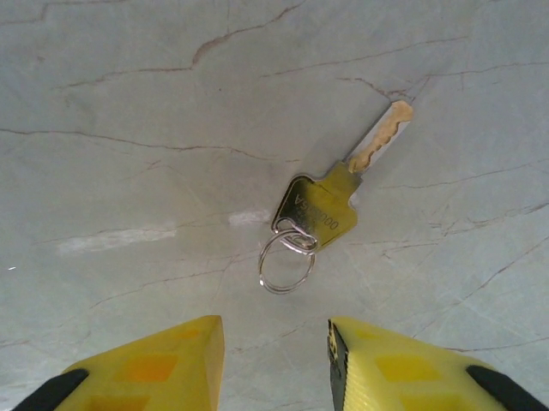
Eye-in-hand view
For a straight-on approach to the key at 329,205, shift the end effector 1.6 cm right and 2.8 cm up.
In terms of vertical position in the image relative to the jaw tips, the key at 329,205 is further up.
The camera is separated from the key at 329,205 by 10.1 cm.
